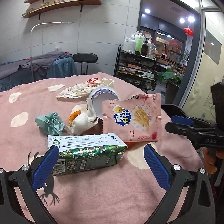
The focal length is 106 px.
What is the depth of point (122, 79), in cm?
77.8
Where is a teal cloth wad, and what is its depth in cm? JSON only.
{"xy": [51, 123], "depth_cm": 17.6}
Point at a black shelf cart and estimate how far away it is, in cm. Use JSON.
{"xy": [135, 69], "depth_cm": 69.7}
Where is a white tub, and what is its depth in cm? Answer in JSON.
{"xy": [102, 100], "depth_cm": 23.6}
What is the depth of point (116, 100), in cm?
23.0
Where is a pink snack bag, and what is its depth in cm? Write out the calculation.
Pixel: (133, 118)
Opposite edges: (131, 97), (132, 142)
Apparent span = sqrt((132 - 131)^2 + (142 - 97)^2) = 45 px
Physical span ≈ 9.2 cm
Distance from the camera = focal length * physical span / apparent span = 106 * 9.2 / 45 = 21.7 cm
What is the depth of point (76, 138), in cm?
14.8
